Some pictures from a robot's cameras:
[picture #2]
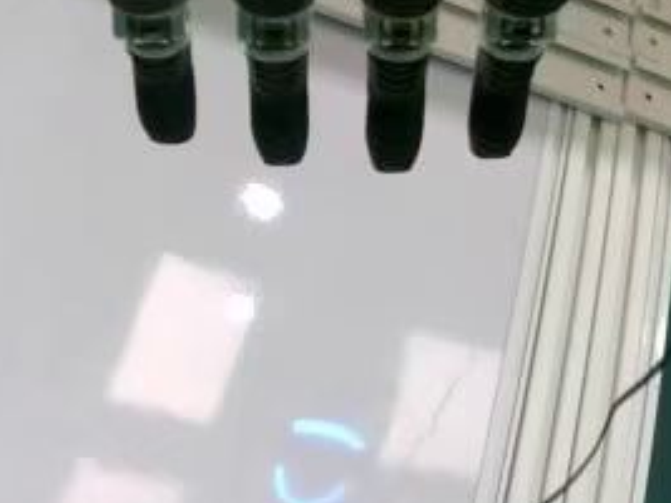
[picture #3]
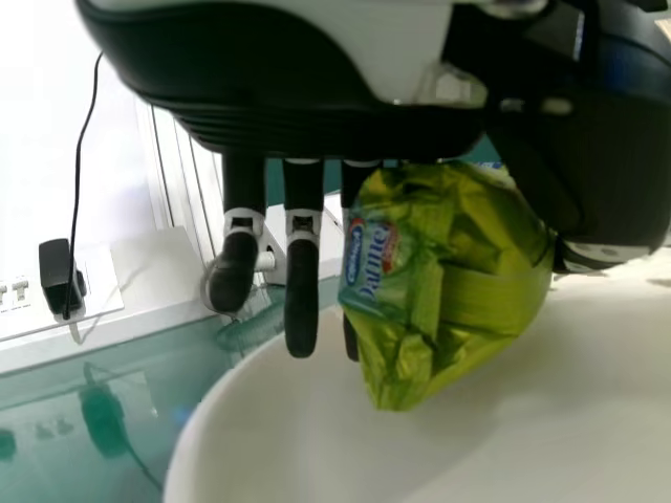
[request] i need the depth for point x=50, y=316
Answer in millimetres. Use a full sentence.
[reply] Point x=50, y=316 lies at roughly 263 millimeters from the camera.
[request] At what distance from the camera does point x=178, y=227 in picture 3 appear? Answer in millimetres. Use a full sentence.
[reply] Point x=178, y=227 in picture 3 appears at a camera distance of 375 millimeters.
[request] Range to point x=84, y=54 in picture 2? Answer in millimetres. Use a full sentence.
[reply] The range from the camera to point x=84, y=54 in picture 2 is 591 millimeters.
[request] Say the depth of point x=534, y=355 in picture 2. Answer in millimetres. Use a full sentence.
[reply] Relative to the camera, point x=534, y=355 in picture 2 sits at a depth of 577 millimeters.
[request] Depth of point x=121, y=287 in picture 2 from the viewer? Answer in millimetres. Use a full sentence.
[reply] In camera coordinates, point x=121, y=287 in picture 2 has a depth of 541 millimeters.
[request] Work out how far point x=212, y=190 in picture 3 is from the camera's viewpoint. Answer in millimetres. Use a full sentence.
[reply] The camera is separated from point x=212, y=190 in picture 3 by 412 millimeters.
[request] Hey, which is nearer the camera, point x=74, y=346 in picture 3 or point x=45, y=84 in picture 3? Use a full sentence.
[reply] Of the two, point x=74, y=346 in picture 3 and point x=45, y=84 in picture 3, the one nearest the camera is point x=74, y=346 in picture 3.
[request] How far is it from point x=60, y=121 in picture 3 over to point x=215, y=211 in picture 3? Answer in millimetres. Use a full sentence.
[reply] The distance of point x=60, y=121 in picture 3 from point x=215, y=211 in picture 3 is about 189 millimeters.
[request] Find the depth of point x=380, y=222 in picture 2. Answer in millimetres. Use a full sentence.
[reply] The depth at point x=380, y=222 in picture 2 is 590 millimeters.
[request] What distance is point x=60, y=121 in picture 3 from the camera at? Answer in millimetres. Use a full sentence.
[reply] Point x=60, y=121 in picture 3 lies at roughly 341 millimeters from the camera.
